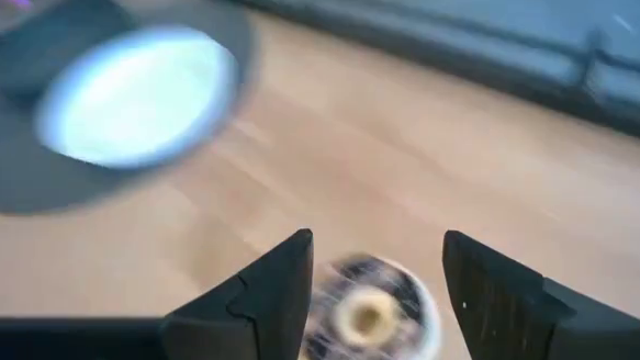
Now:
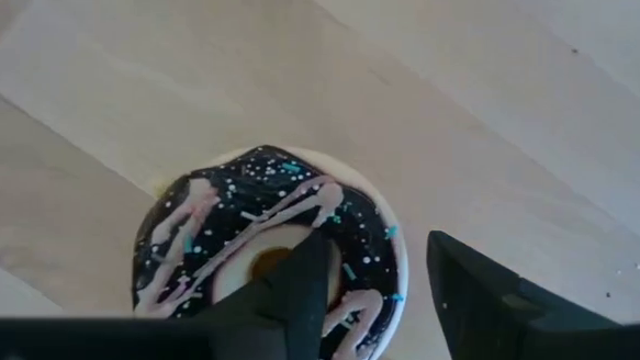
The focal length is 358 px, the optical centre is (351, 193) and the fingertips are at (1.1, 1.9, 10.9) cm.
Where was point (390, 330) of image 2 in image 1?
[427, 342]
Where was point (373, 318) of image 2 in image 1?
[414, 335]
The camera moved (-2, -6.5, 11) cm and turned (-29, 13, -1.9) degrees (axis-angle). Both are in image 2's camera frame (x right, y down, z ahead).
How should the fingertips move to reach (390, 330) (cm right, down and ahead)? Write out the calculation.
In image 1: (427, 342)
Lens distortion: small
Corrected for the turn = (427, 342) rotated by (29, -13, 1.9) degrees = (339, 152)
Shift in y = 152 - 330 = -178 px
Pixels from centre = 152 - 193 = -41 px
Depth = (focal length * move down - pixels from centre * move ahead) / shift = (358 * (-6.5) - (-41) * 11) / (-178) = (-2327 - (-451)) / (-178) = -1876 / (-178) = 10.5 cm
Right of the camera = (x - centre x) * depth / focal length = (390 - 351) * 10.5 / 358 = 1.1 cm
Down from the camera = (y - centre y) * depth / focal length = (330 - 193) * 10.5 / 358 = 4.0 cm
Offset = (right, down, depth) - fingertips = (1.1, 4.0, 10.5) - (1.1, 1.9, 10.9) = (0.0, 2.1, -0.4) cm
Would closing now pinch that exact spot? no
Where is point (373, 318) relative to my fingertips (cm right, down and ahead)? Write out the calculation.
In image 1: (414, 335)
Lens distortion: small
Corrected for the turn = (414, 335) rotated by (29, -13, 1.9) degrees = (328, 146)
Shift in y = 146 - 318 = -172 px
Pixels from centre = 146 - 193 = -47 px
Depth = (focal length * move down - pixels from centre * move ahead) / shift = (358 * (-6.5) - (-47) * 11) / (-172) = (-2327 - (-517)) / (-172) = -1810 / (-172) = 10.5 cm
Right of the camera = (x - centre x) * depth / focal length = (373 - 351) * 10.5 / 358 = 0.6 cm
Down from the camera = (y - centre y) * depth / focal length = (318 - 193) * 10.5 / 358 = 3.7 cm
Offset = (right, down, depth) - fingertips = (0.6, 3.7, 10.5) - (1.1, 1.9, 10.9) = (-0.5, 1.8, -0.4) cm
Would closing now pinch that exact spot? maybe
